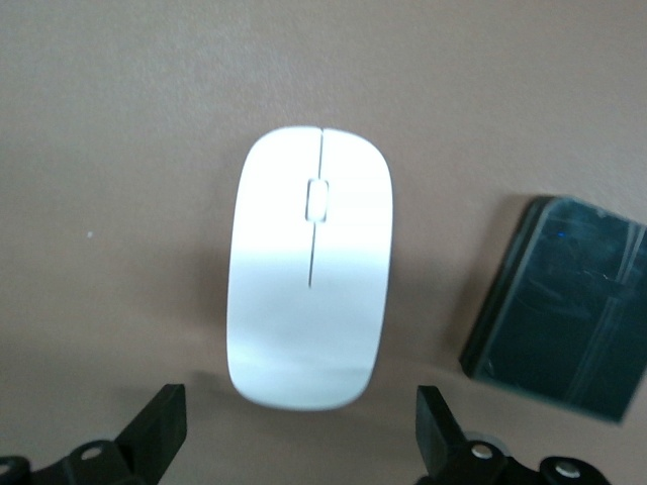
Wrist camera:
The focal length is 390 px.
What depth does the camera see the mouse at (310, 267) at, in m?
0.138 meters
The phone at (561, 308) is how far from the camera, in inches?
6.1 inches
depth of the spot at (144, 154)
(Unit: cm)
15.4 centimeters
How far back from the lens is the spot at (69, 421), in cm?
17.0 centimeters
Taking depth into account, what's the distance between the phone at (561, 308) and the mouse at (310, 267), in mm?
102 millimeters
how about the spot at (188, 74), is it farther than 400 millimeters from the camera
Nope
